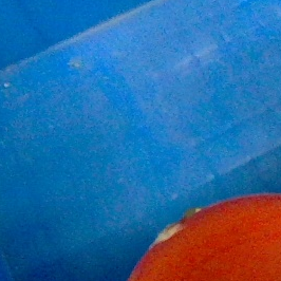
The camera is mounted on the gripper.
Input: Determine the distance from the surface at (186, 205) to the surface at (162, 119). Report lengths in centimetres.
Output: My estimate is 4.6 cm.
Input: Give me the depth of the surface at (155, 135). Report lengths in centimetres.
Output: About 22.2 cm from the camera.
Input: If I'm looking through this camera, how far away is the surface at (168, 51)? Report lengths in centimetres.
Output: It's roughly 23.3 cm from the lens.
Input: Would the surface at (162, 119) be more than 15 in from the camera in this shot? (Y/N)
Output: N.
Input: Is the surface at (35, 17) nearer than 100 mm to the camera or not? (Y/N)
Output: N.
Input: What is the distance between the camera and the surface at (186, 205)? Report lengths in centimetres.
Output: Approximately 21.5 cm.
